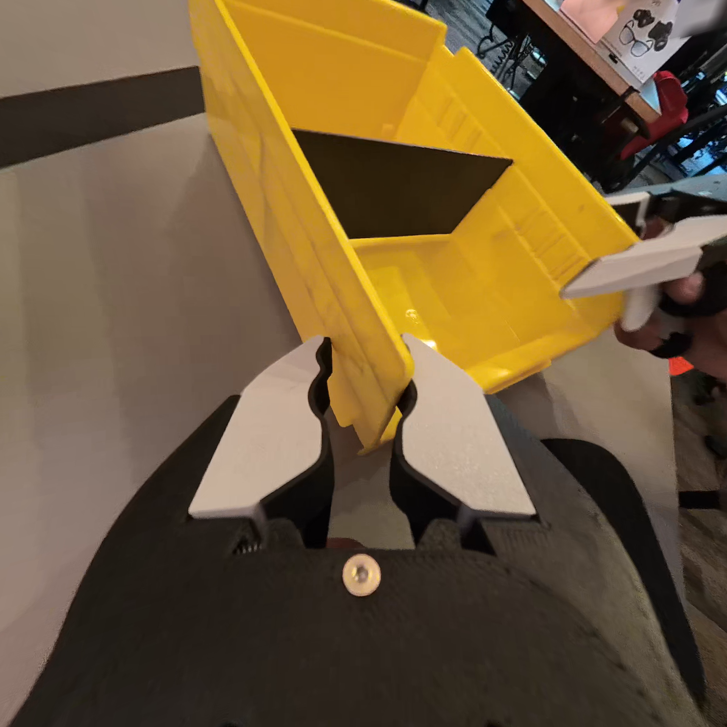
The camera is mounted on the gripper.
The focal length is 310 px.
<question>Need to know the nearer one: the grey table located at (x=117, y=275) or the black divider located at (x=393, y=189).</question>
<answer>The grey table.</answer>
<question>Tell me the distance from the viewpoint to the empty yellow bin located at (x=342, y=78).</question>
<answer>Roughly 0.254 meters.</answer>
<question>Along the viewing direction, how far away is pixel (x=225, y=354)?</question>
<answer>Roughly 0.184 meters.</answer>
